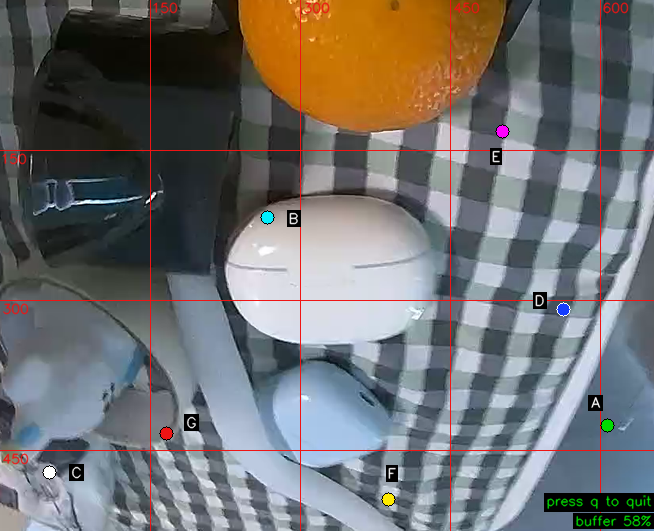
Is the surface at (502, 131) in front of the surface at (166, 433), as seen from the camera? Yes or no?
Yes
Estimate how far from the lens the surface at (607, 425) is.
Approximately 95.9 cm
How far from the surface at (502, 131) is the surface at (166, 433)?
Approximately 15.4 cm
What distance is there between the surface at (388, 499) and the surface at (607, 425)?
Approximately 98.7 cm
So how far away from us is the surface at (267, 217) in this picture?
Approximately 13.1 cm
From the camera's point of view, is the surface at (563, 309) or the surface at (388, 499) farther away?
The surface at (388, 499)
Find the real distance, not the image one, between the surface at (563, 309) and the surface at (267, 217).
Approximately 10.3 cm
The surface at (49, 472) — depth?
Approximately 19.5 cm
